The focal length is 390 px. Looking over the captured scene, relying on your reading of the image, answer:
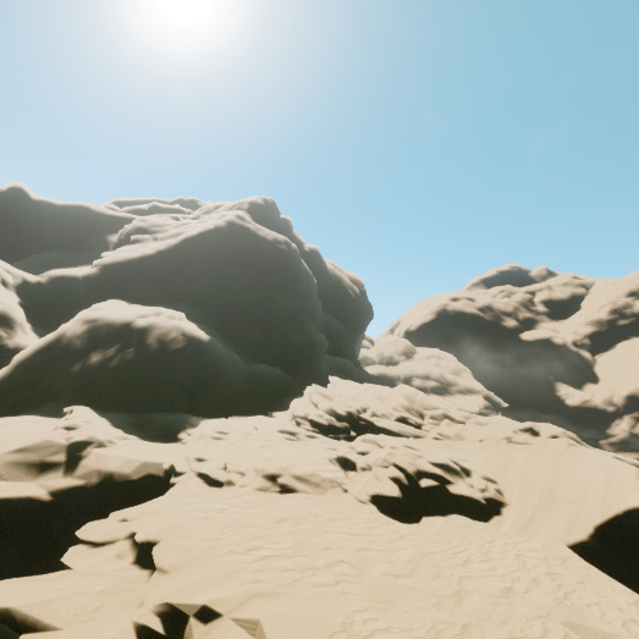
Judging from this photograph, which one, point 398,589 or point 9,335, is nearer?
point 398,589

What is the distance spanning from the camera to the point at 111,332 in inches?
976

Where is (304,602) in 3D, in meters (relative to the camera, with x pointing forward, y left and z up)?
(5.38, 0.19, -3.70)

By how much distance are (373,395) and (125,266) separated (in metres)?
25.1

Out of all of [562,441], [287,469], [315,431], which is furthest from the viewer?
[315,431]

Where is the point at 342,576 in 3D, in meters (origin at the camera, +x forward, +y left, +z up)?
(6.79, -0.39, -4.25)

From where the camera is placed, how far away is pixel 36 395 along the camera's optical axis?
2208 cm

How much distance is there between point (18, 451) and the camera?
15.5 metres

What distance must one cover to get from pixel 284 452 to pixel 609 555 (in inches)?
400

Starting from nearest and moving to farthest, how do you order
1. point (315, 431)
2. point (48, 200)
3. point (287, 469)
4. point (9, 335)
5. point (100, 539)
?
1. point (100, 539)
2. point (287, 469)
3. point (315, 431)
4. point (9, 335)
5. point (48, 200)

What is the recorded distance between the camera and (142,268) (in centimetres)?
3563

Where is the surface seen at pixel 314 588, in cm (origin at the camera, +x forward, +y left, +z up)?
(610, 7, -398)

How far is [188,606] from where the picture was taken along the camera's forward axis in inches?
208

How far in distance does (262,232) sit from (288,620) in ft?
139

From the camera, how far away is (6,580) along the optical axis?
6496 mm

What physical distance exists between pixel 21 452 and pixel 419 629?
16.4 m

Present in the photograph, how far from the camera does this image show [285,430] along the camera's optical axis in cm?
1926

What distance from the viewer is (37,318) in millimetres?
31783

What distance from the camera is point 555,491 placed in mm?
11507

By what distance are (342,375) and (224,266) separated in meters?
17.4

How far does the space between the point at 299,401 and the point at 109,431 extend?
9772 mm

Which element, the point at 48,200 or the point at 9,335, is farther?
the point at 48,200

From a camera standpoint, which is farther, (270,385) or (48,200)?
(48,200)
